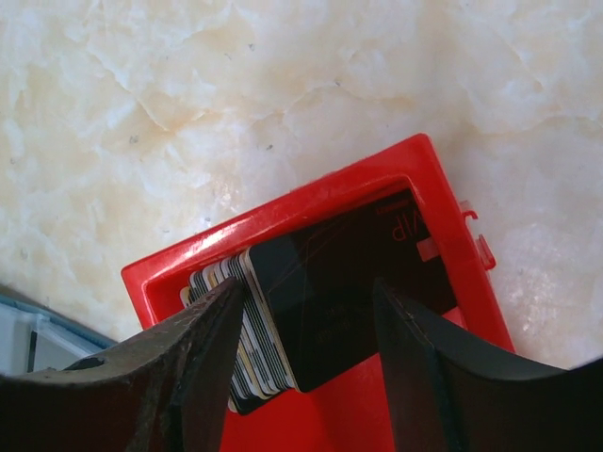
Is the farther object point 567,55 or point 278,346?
point 567,55

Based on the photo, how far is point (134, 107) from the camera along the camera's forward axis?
239mm

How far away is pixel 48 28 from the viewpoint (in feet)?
0.832

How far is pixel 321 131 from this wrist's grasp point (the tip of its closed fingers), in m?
0.087

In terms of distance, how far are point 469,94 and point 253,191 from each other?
4.54 inches

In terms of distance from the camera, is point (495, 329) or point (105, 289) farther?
point (105, 289)

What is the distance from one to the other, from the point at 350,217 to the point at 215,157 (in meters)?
0.114

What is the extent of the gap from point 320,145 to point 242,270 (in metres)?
0.090

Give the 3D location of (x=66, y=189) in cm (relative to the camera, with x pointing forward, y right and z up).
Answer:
(26.4, -14.9, 2.3)

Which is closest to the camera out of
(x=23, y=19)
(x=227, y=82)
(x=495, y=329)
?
(x=495, y=329)

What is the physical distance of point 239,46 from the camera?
0.212 meters

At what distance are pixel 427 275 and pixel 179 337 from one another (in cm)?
8.3

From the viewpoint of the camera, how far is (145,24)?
0.753ft

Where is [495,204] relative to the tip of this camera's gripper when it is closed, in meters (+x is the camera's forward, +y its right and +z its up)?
(0.029, 0.084, 0.031)

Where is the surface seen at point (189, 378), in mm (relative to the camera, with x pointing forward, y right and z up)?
(82, -22, -31)

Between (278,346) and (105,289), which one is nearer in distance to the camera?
(278,346)

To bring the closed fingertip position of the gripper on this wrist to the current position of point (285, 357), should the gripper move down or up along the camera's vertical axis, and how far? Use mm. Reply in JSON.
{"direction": "down", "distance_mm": 22}

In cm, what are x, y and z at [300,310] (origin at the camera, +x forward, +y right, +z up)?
(13.6, 0.0, -2.8)

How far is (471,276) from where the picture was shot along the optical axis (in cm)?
12.1

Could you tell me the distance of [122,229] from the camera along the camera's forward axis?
0.827 ft

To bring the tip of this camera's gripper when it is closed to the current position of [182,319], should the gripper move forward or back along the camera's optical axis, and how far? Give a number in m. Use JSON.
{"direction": "back", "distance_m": 0.047}

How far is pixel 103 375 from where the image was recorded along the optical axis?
0.065 meters

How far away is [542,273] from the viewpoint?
0.174 meters

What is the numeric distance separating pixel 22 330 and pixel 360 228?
25.8cm

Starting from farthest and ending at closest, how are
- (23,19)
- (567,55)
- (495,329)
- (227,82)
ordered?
(23,19), (227,82), (567,55), (495,329)

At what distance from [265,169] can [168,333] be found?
0.134 m

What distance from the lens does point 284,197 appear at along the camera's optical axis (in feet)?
0.449
